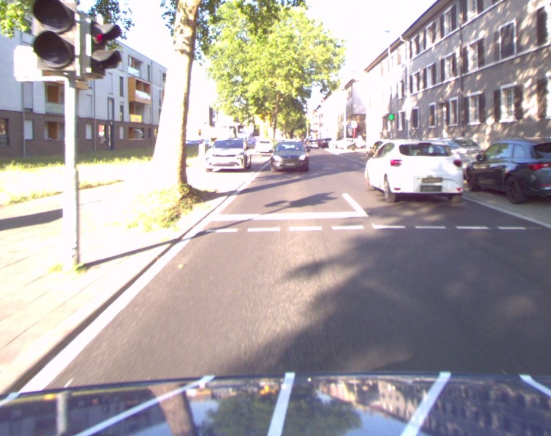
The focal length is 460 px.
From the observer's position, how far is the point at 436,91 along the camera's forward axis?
29.7 meters

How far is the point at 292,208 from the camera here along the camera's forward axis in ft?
35.8

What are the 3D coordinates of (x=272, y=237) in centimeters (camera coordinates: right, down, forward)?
(-2, 29, 786)

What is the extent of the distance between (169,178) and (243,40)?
147ft

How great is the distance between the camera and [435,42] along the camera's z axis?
2906 cm

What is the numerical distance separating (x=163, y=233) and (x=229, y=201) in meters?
4.55

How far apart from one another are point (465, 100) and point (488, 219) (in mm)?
18007

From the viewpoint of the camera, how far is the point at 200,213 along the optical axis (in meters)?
10.2

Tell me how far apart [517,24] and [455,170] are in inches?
530

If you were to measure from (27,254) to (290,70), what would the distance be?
4612cm

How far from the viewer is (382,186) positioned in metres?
11.1

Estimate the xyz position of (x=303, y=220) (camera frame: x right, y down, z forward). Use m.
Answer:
(0.61, 0.02, 9.32)

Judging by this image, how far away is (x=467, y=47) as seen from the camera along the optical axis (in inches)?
943

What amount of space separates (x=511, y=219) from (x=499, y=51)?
47.3 feet

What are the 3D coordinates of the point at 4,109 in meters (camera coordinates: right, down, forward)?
(-18.51, -7.55, 31.41)

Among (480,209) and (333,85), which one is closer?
(480,209)

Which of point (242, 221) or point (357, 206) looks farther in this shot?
point (357, 206)

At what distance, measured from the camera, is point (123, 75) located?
2061 inches

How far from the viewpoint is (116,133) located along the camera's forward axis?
5098 cm

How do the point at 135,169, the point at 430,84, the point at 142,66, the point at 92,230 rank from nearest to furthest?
the point at 92,230
the point at 135,169
the point at 430,84
the point at 142,66

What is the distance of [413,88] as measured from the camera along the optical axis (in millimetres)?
35254

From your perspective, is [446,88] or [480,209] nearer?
[480,209]

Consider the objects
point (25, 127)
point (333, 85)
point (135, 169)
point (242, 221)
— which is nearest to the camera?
point (242, 221)
